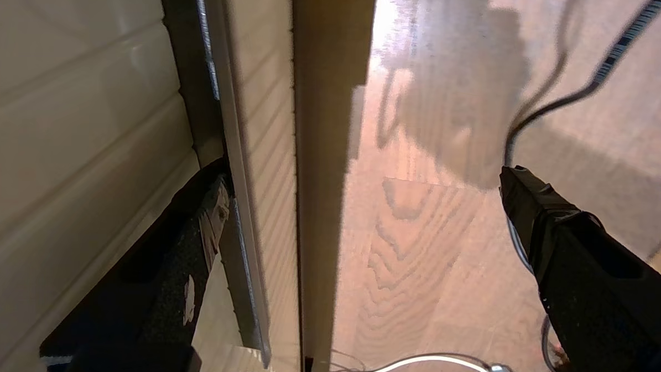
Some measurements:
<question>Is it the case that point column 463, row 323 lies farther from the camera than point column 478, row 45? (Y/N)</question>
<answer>Y</answer>
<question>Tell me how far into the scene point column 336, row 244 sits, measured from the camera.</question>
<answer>0.542 m</answer>
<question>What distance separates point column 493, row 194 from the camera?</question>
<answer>0.438 m</answer>
